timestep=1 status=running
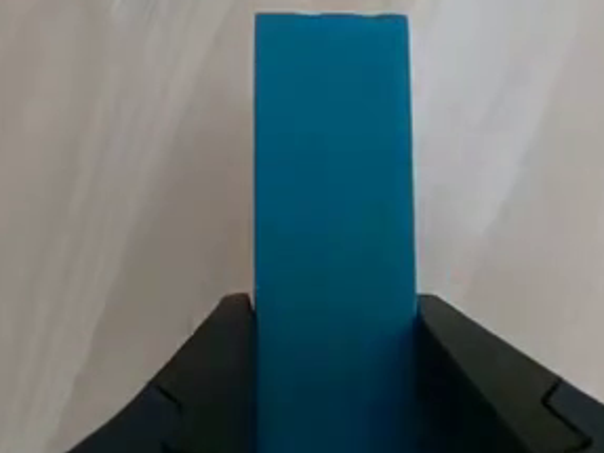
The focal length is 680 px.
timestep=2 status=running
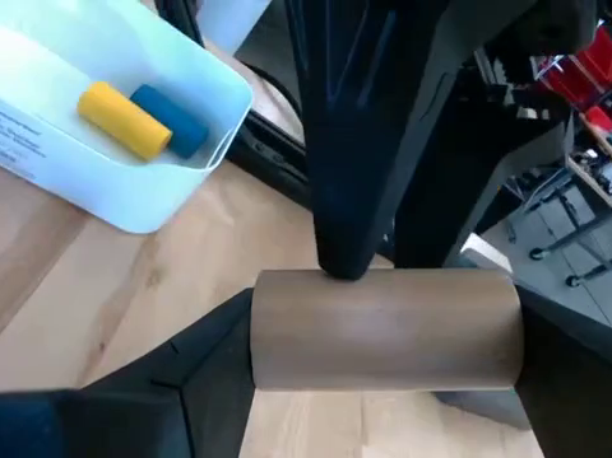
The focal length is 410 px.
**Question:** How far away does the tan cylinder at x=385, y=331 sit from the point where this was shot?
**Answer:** 3.5 in

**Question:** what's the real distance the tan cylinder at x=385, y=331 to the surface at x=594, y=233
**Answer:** 160.3 in

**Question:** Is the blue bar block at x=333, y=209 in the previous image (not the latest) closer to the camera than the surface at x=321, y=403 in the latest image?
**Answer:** Yes

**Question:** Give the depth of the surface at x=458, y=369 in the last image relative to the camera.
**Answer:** 3.5 in

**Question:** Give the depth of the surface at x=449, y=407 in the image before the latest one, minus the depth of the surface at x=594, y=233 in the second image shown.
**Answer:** -128.0 in

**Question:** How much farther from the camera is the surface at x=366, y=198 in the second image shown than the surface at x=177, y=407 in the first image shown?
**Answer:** 0.9 in

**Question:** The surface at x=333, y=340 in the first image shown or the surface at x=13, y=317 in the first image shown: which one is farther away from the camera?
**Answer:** The surface at x=13, y=317 in the first image shown

